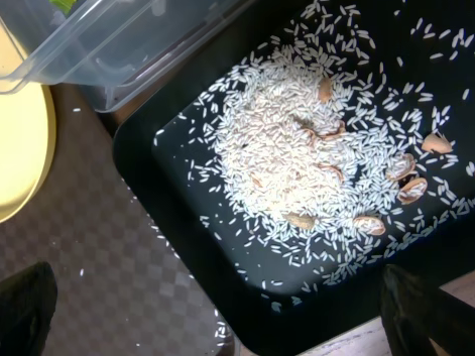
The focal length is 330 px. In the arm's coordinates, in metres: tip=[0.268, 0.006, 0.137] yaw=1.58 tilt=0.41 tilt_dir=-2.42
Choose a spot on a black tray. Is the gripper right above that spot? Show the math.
Black tray: pixel (472, 240)
Going straight down, the gripper lands at: (269, 198)
Error right in the image ≈ 0.119 m
Error up in the image ≈ -0.014 m
Image right, in the arm's axes = (cos(yaw), sin(yaw)) = (cos(1.58), sin(1.58)) = (-0.009, 1.000)
Image up, in the arm's axes = (-sin(yaw), cos(yaw)) = (-1.000, -0.009)
Move = error right × image right + error up × image up = 0.119 × (-0.009, 1.000) + (-0.014) × (-1.000, -0.009) = (0.013, 0.119) m
Goal = tip + move = (0.268, 0.006) + (0.013, 0.119) = (0.281, 0.125) m
Length of the move = √(0.013² + 0.119²) = 0.120 m
Lined up (within 0.02 m)? 0.120 ≥ 0.02, so no
